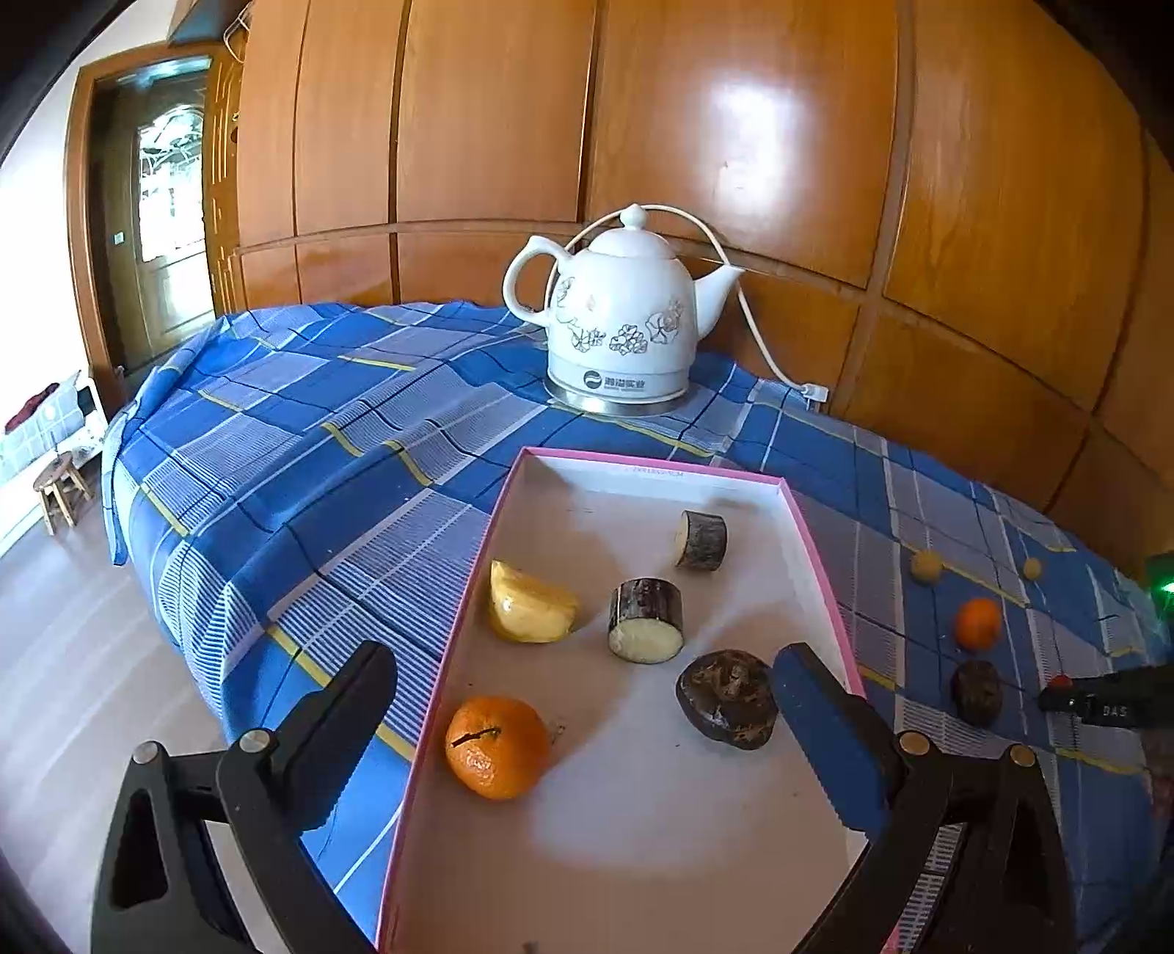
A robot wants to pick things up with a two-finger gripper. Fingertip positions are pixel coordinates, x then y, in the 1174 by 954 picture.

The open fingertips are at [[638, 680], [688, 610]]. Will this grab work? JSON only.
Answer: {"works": true}

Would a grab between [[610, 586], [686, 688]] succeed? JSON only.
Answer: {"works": true}

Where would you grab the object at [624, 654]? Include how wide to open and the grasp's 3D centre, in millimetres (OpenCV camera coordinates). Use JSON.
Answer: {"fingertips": [[586, 630], [695, 638]], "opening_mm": 55, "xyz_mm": [29, 61, 218]}

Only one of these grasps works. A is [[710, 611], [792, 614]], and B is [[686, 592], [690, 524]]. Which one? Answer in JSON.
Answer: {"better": "B", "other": "misses"}

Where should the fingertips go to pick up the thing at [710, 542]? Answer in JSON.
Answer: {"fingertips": [[658, 551], [734, 562]]}

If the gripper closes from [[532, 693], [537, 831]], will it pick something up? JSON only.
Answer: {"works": true}

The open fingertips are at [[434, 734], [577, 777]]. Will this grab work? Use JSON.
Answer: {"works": false, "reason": "blocked"}

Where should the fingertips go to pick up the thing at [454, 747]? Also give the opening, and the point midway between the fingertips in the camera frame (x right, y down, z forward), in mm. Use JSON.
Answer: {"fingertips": [[478, 823], [526, 696]], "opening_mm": 62, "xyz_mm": [-33, 100, 163]}

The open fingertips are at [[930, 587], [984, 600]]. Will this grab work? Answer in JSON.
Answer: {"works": false, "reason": "slips"}

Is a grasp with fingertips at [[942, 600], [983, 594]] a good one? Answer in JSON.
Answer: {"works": false, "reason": "misses"}

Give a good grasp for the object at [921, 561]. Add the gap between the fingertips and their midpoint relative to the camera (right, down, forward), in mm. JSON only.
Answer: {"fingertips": [[902, 552], [945, 591]], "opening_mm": 51, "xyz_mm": [270, 47, 281]}

